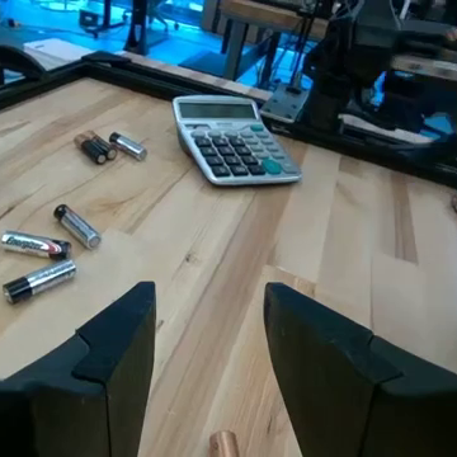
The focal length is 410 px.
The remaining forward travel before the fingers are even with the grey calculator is 38 cm.
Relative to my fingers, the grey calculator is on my right.
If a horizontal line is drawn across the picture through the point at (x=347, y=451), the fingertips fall above it.
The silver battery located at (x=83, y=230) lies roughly 23 cm from the fingertips.
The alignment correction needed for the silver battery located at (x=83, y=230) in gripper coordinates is 8 cm left and 5 cm down.
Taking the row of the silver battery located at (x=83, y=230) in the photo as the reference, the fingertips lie below it.
